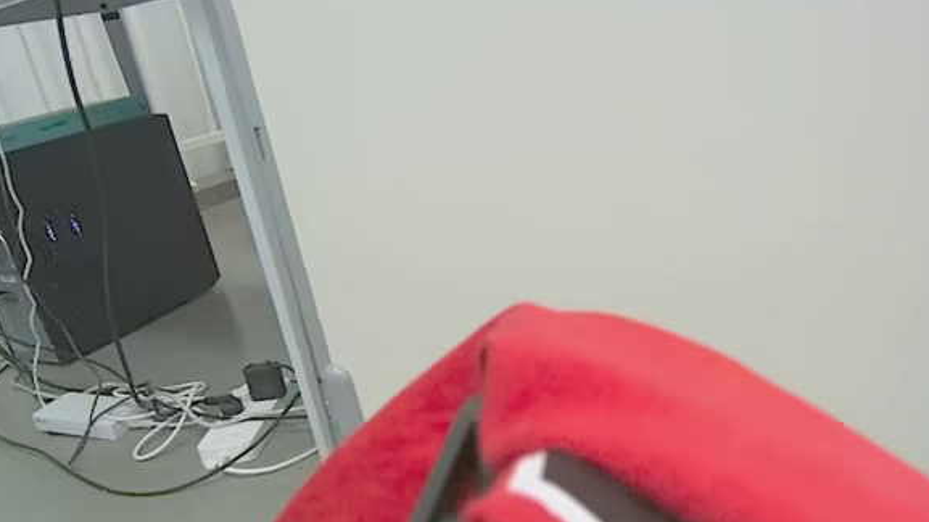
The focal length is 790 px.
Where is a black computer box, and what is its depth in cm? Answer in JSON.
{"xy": [166, 273], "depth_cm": 208.7}
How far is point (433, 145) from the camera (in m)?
0.710
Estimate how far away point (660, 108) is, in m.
0.596
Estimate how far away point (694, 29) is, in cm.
55.8
